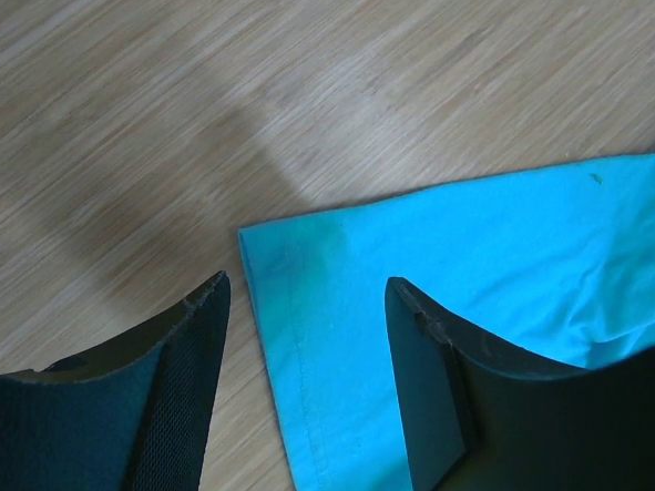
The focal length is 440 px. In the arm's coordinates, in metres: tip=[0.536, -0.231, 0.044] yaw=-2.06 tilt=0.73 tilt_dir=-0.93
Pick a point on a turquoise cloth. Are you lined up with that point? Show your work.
Turquoise cloth: at (554, 256)
Where the gripper would land if it went straight down: (290, 262)
Offset right in the picture: about 0.142 m
Offset up in the picture: about -0.013 m
Picture right, in the arm's axes = (cos(yaw), sin(yaw)) = (cos(-2.06), sin(-2.06)) = (-0.470, -0.883)
Picture up, in the arm's axes = (-sin(yaw), cos(yaw)) = (0.883, -0.470)
Move = offset right * picture right + offset up * picture up = 0.142 * (-0.470, -0.883) + (-0.013) * (0.883, -0.470) = (-0.078, -0.119) m
New position = tip + move = (0.536, -0.231) + (-0.078, -0.119) = (0.458, -0.350) m
Length of the move = sqrt((-0.078)^2 + (-0.119)^2) = 0.142 m
Lined up (within 0.02 m)? 0.142 >= 0.02, so no
